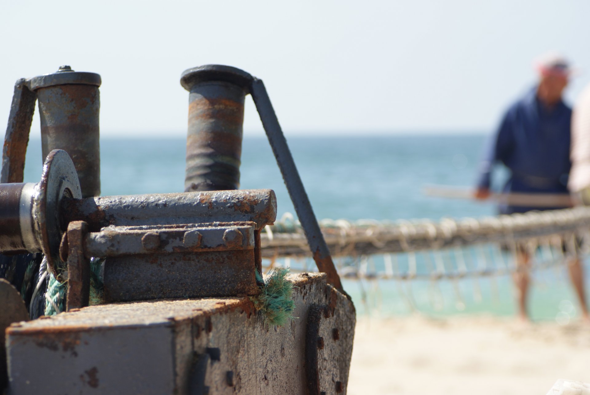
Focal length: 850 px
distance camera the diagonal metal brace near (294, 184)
1.7 m

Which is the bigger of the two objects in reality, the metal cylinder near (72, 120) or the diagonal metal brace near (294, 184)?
the diagonal metal brace

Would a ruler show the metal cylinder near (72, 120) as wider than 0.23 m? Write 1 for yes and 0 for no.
0

